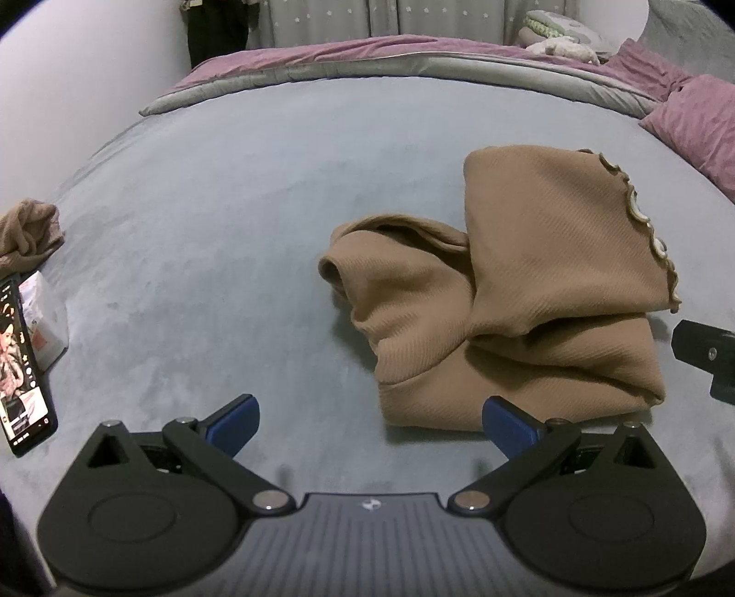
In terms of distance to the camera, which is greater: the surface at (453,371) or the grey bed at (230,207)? The grey bed at (230,207)
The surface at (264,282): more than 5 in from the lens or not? Yes
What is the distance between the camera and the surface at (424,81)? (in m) 0.752 m
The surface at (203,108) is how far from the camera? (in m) 0.798 m
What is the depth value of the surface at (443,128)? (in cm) 49.0 cm
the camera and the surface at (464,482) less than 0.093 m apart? No
